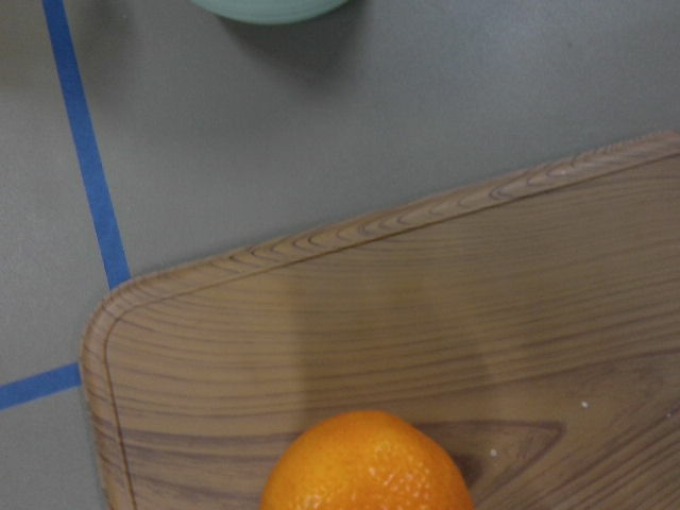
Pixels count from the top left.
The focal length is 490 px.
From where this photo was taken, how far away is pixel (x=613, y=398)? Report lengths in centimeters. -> 20.1 centimeters.
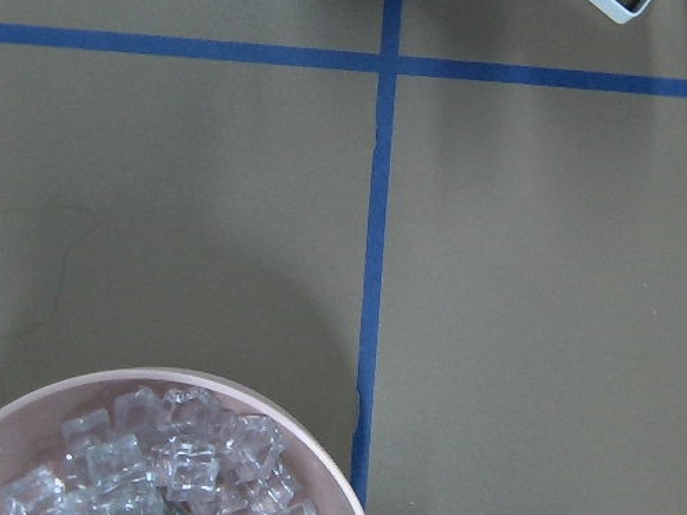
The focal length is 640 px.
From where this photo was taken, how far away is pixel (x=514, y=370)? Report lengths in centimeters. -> 36.7 centimeters.
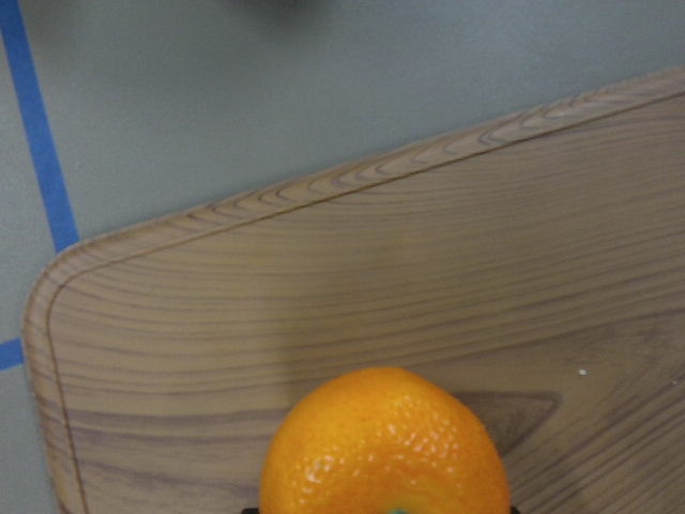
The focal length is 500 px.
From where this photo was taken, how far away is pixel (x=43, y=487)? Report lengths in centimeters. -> 18.3 centimeters.
